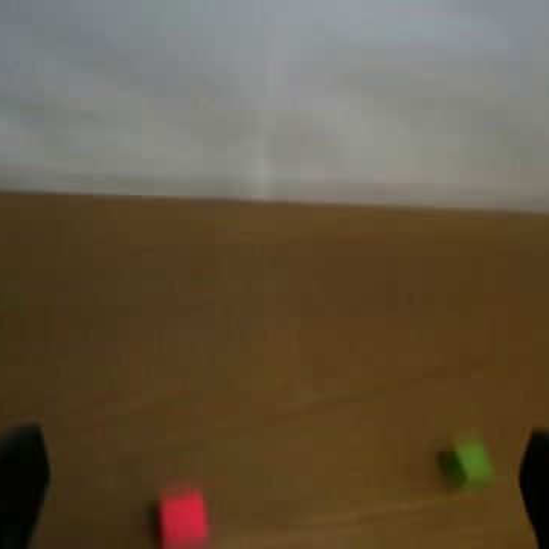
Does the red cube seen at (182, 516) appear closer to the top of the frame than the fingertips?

No

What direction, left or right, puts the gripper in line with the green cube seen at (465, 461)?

Right

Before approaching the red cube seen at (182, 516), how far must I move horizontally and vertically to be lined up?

6.5 centimetres to the left; 19.6 centimetres down

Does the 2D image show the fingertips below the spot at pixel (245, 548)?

No

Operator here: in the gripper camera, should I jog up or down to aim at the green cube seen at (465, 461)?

Down

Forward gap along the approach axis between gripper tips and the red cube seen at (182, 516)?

Approx. 13.6 centimetres

